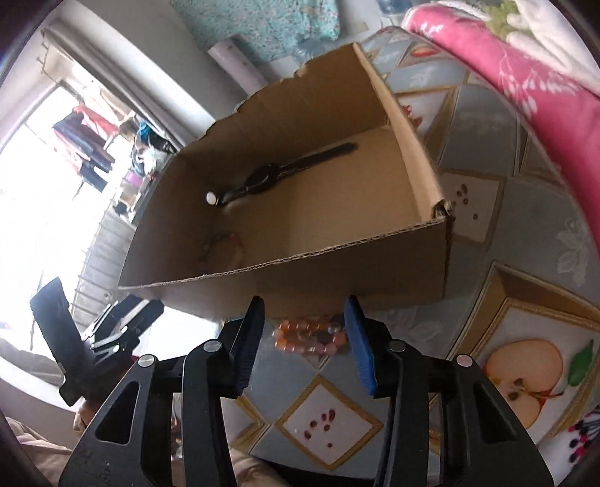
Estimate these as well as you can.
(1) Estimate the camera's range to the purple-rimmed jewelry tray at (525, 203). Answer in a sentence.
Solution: I'd need a view that shows the purple-rimmed jewelry tray, and this one doesn't.
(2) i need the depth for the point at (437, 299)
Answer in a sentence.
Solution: The point at (437, 299) has a depth from the camera of 4.7 in.
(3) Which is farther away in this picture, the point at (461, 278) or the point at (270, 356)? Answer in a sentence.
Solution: From the camera's viewpoint, the farther of the point at (461, 278) and the point at (270, 356) is the point at (270, 356).
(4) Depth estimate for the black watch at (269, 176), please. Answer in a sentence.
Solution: The black watch at (269, 176) appears at a camera distance of 10.8 in.
